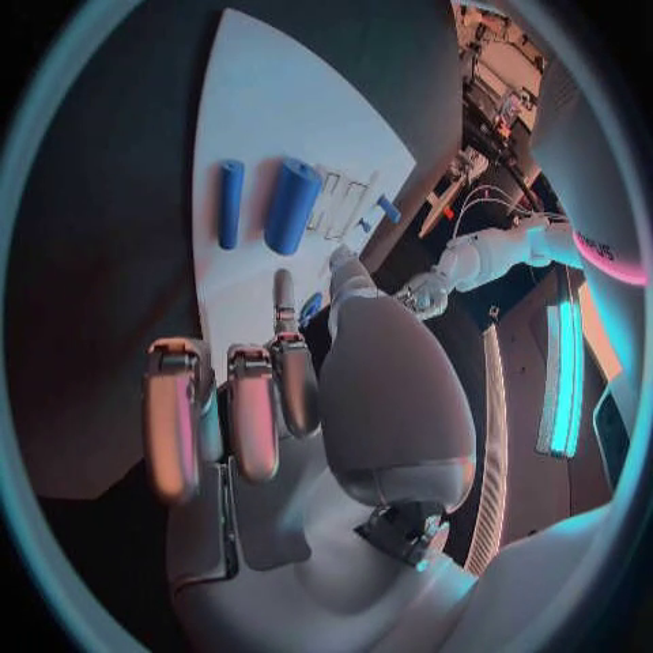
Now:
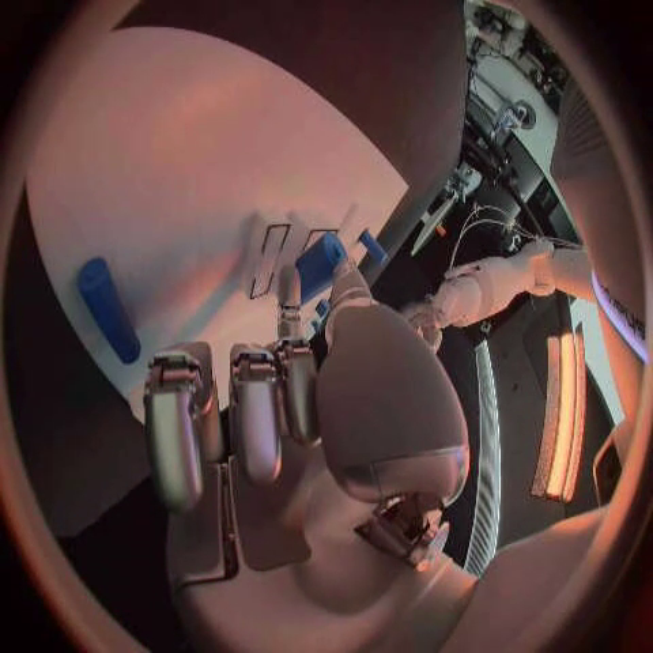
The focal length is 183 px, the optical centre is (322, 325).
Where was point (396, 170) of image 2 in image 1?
[406, 147]
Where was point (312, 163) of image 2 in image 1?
[352, 135]
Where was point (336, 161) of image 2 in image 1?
[366, 135]
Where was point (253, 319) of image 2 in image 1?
[298, 254]
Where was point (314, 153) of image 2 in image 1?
[354, 128]
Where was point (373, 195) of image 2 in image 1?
[388, 165]
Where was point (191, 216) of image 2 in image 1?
[284, 153]
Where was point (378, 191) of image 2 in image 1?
[392, 162]
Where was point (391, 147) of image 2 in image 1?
[402, 128]
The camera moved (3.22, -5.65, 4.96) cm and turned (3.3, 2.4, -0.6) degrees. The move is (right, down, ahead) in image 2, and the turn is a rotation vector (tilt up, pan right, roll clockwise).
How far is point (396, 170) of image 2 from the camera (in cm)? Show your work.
Match in image 1: (406, 147)
Lens distortion: too large to triangulate
Depth ~ 19.4 cm
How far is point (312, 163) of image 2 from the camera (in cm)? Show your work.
Match in image 1: (352, 135)
Lens distortion: too large to triangulate
Depth ~ 10.5 cm
